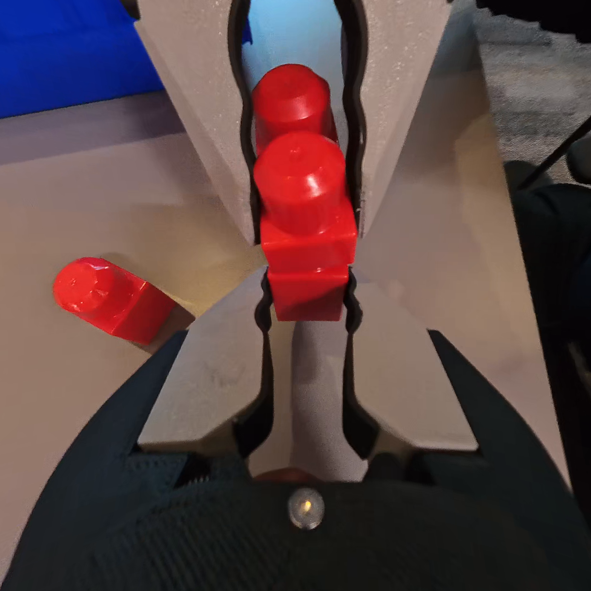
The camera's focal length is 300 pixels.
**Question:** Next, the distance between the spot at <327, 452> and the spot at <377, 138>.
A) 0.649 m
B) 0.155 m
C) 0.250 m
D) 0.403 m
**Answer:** B) 0.155 m

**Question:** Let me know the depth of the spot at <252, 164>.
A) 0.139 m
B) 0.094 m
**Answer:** B) 0.094 m

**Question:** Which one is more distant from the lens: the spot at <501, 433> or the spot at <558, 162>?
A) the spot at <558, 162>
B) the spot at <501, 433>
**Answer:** A) the spot at <558, 162>

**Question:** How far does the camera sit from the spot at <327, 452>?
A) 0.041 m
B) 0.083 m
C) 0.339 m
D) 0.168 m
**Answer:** D) 0.168 m

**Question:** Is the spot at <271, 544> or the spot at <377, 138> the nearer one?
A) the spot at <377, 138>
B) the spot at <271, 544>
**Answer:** B) the spot at <271, 544>

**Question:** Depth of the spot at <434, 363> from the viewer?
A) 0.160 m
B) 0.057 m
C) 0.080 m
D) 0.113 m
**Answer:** C) 0.080 m

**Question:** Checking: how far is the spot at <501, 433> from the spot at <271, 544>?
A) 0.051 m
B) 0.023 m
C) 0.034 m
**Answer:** A) 0.051 m

